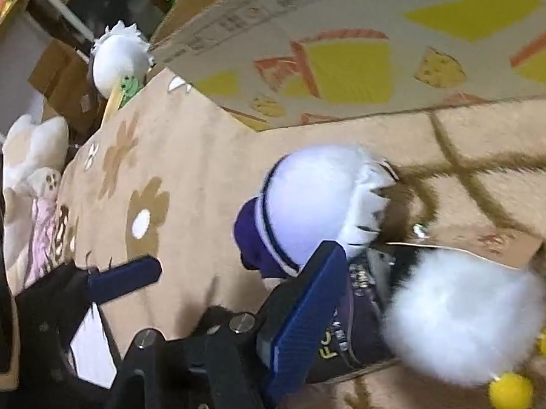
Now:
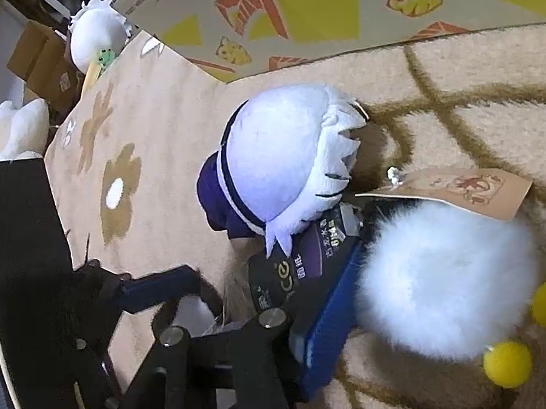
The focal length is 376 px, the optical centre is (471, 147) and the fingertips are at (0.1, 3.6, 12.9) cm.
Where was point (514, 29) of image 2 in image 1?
[529, 101]
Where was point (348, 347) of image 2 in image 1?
[371, 379]
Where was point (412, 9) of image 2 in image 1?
[437, 82]
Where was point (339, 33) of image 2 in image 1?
[369, 98]
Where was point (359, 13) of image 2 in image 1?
[388, 82]
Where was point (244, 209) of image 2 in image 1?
[280, 253]
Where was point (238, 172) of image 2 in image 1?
[277, 220]
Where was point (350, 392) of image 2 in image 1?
out of view
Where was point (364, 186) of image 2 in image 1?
[391, 238]
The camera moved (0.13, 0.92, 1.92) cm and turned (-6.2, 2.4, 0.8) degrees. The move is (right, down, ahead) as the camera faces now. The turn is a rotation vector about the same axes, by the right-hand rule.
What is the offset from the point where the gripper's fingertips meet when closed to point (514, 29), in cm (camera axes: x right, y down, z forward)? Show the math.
Same point in image 1: (529, 101)
Lens distortion: too large to triangulate
Estimated depth ~ 15.7 cm
Right of the camera ~ 1.9 cm
Down from the camera ~ -5.1 cm
Offset = (right, down, depth) - fingertips = (1.9, -5.1, 15.7) - (0.1, 3.6, 12.9) = (1.8, -8.7, 2.8) cm
Would the fingertips close on that exact spot? no
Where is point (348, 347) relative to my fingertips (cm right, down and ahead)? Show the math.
Same point in image 1: (371, 379)
Lens distortion: too large to triangulate
Estimated depth ~ 13.4 cm
Right of the camera ~ -5.1 cm
Down from the camera ~ 8.3 cm
Offset = (right, down, depth) - fingertips = (-5.1, 8.3, 13.4) - (0.1, 3.6, 12.9) = (-5.2, 4.7, 0.5) cm
Would the fingertips close on that exact spot? no
